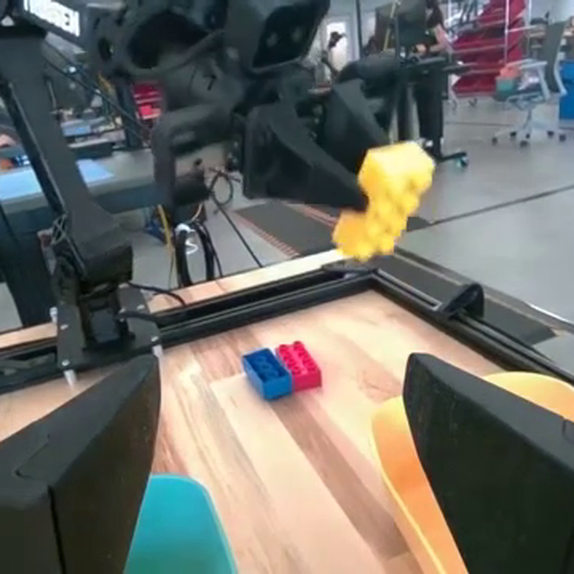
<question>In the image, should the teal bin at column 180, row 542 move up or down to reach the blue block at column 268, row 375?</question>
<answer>Up.</answer>
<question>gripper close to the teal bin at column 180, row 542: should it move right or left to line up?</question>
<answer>Left.</answer>
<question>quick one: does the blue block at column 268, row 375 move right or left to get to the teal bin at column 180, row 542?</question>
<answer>Left.</answer>
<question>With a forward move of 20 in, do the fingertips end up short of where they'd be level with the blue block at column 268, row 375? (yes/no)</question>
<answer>No.</answer>
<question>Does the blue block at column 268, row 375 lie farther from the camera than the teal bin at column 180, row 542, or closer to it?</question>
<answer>Farther.</answer>
